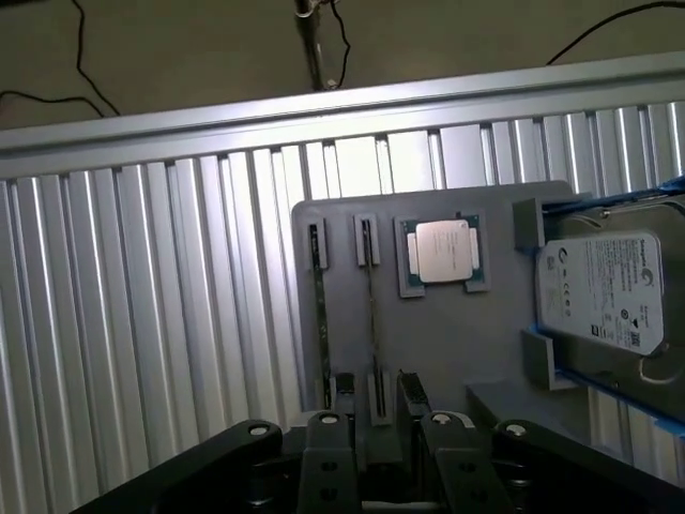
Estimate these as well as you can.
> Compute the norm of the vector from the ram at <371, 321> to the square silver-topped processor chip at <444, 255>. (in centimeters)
Best guess: 7.0 centimeters.
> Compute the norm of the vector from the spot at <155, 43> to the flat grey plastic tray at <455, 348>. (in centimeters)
Best guess: 118.4 centimeters.
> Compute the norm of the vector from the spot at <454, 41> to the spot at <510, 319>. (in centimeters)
Best guess: 105.4 centimeters.
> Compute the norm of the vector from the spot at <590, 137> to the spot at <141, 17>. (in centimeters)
Best guess: 121.5 centimeters.
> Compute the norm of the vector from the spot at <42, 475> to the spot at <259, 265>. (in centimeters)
Best guess: 22.6 centimeters.
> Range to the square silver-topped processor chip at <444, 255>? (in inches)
About 11.6 inches from the camera.
